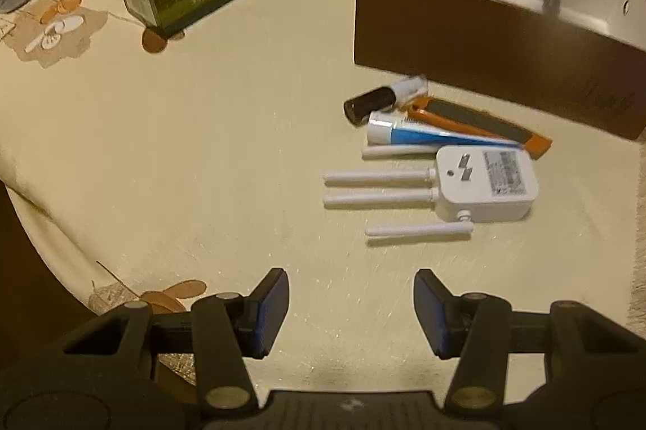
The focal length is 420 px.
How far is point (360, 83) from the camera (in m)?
0.442
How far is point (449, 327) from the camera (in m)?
0.099
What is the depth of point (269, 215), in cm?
35.3
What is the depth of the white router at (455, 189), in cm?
35.9
